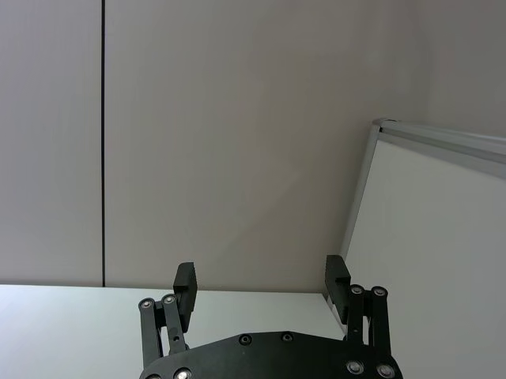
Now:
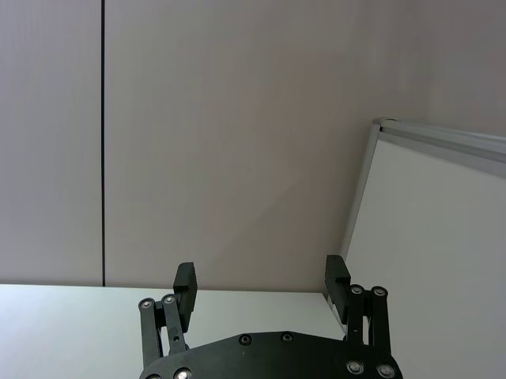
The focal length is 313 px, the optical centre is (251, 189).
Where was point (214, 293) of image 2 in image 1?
[214, 293]
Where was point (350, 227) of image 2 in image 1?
[350, 227]
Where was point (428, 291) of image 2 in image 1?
[428, 291]
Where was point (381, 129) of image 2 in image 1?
[381, 130]
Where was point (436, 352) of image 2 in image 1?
[436, 352]
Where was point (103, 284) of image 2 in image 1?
[103, 284]
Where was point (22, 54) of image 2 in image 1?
[22, 53]
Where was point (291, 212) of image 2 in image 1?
[291, 212]
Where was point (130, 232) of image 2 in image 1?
[130, 232]
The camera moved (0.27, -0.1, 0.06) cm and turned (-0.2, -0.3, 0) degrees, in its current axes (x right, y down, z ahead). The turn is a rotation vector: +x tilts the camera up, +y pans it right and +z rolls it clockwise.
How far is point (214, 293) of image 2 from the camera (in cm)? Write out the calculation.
Match in image 1: (214, 293)
Lens distortion: small
Without the rotation = (214, 293) rotated by (0.2, 0.3, 0) degrees = (216, 292)
Disparity in x = 216 - 214 = 2 px, too small to triangulate
Depth by eye ≈ 58.5 cm
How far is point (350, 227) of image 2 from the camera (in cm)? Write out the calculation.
Match in image 1: (350, 227)
Lens distortion: small
Without the rotation = (350, 227) rotated by (0.2, 0.3, 0) degrees = (352, 226)
Disparity in x = 352 - 350 = 2 px, too small to triangulate
Depth by eye ≈ 54.9 cm
